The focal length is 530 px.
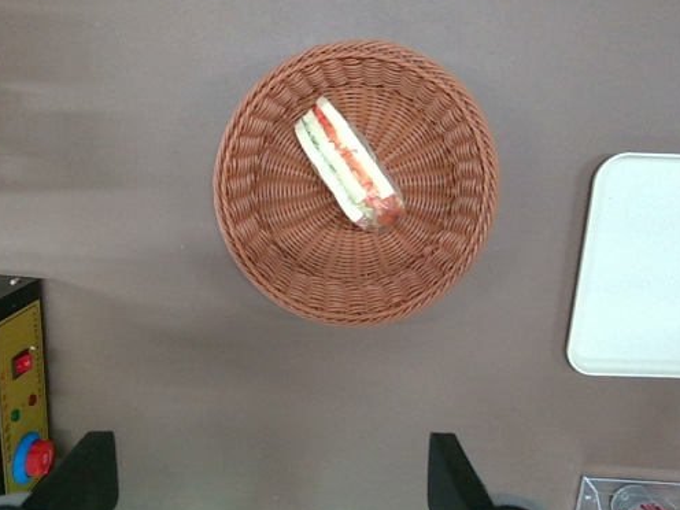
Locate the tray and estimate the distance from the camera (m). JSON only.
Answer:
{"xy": [669, 270], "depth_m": 0.636}

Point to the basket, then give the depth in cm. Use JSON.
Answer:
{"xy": [272, 243], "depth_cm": 60.7}

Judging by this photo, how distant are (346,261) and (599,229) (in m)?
0.293

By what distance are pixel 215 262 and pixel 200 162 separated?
11.7cm

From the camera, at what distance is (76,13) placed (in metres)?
0.559

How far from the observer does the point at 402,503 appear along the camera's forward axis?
2.292 ft

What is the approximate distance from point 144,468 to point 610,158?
68.4 cm

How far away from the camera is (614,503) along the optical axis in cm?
68.7

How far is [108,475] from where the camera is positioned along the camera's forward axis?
0.141 metres

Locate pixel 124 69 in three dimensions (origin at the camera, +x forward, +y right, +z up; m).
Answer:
(0.572, -0.235, 0.202)

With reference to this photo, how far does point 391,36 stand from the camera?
0.572 metres

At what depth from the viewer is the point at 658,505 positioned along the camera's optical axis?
683 mm

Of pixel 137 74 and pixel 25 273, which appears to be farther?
pixel 25 273

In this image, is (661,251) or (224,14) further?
(661,251)

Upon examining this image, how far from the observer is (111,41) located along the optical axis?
1.857 ft

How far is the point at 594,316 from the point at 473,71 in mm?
320

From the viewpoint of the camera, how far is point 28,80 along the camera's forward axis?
1.876 feet

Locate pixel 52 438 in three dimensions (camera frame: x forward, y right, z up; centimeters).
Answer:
(66.7, -37.4, -23.9)

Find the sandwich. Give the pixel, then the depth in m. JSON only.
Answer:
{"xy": [347, 166], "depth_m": 0.501}
